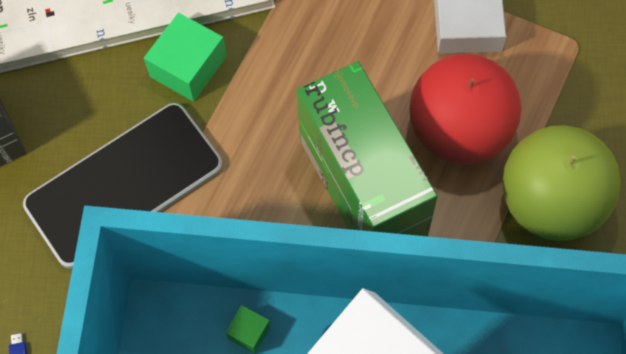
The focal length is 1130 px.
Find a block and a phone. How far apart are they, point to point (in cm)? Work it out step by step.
Block: at (248, 329), depth ≈ 78.9 cm
Phone: at (125, 177), depth ≈ 84.9 cm
Difference in the image plane ≈ 14.3 cm
Depth difference = 84.9 - 78.9 = 6.0 cm
Total distance = √(difference in the image plane² + depth difference²) = √(14.3² + 6.0²) = 15.5 cm
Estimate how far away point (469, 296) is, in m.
0.780
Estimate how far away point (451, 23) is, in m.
0.872
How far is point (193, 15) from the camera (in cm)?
89.2
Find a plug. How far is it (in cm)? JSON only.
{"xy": [17, 344], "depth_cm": 80.8}
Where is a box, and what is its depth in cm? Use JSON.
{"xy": [363, 155], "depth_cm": 76.1}
